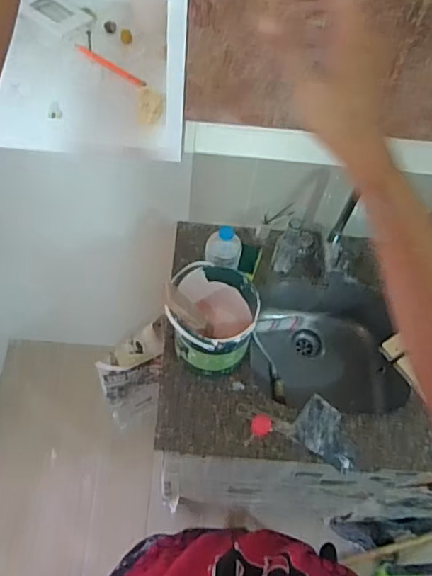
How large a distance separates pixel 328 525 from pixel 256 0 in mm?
1782

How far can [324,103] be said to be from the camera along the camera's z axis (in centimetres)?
42.0

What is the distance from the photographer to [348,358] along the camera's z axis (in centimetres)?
146.4

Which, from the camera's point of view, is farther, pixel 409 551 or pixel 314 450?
pixel 409 551

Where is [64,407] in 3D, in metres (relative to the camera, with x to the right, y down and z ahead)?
(-0.636, 0.492, 2.129)

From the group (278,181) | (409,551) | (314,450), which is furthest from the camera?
(409,551)

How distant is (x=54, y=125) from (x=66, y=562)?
1.612 meters

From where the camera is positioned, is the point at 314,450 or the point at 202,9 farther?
the point at 314,450

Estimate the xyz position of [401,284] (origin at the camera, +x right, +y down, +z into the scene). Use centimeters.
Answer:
(15.4, -0.4, 43.0)

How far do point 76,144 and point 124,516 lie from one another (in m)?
1.559

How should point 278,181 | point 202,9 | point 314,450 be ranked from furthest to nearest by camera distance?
1. point 278,181
2. point 314,450
3. point 202,9

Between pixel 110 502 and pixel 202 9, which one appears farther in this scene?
pixel 110 502

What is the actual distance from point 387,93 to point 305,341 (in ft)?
3.279

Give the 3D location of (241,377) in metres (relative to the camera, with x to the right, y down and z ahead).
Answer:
(0.056, 0.203, 1.189)

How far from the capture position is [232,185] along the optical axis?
1308mm

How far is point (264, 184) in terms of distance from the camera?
1292 mm

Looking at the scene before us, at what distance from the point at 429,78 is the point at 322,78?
0.713 ft

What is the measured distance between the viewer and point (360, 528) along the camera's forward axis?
1832 mm

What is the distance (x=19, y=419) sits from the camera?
6.665ft

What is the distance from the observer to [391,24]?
1.655ft

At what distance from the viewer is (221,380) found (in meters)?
1.180

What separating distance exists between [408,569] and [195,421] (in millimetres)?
1119

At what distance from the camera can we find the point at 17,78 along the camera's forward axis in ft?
2.366
